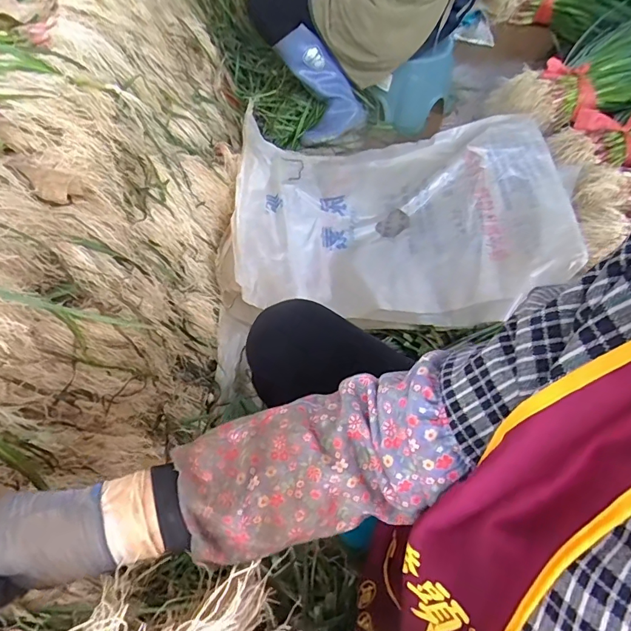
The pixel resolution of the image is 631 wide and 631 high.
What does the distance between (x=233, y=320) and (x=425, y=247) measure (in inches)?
19.99

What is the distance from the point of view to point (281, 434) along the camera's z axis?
344 mm

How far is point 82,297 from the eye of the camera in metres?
0.60

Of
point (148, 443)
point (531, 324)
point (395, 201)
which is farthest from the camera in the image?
point (395, 201)

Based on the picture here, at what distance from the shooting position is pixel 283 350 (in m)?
0.53

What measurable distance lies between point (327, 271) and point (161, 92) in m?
0.54

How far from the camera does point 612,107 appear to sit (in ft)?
4.20

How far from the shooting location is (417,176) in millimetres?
1244

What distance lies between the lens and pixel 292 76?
56.54 inches

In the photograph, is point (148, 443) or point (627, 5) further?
point (627, 5)

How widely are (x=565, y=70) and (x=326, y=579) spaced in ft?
5.04

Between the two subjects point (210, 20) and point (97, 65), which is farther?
point (210, 20)

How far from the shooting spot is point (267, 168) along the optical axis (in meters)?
1.20

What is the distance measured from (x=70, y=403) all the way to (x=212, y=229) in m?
0.53

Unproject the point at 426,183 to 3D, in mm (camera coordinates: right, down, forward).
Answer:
(301, -358, 1210)

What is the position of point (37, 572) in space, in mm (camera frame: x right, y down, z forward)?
(-186, 171, 298)

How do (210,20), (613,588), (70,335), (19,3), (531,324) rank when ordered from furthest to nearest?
(210,20) → (19,3) → (70,335) → (531,324) → (613,588)

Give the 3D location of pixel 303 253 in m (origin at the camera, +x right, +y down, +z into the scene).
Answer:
(-0.031, -0.155, 1.110)

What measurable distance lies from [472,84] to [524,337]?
1718 mm

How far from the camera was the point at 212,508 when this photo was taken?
0.32 metres

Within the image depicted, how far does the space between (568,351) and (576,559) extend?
0.10 metres

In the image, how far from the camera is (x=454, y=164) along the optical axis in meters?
1.21
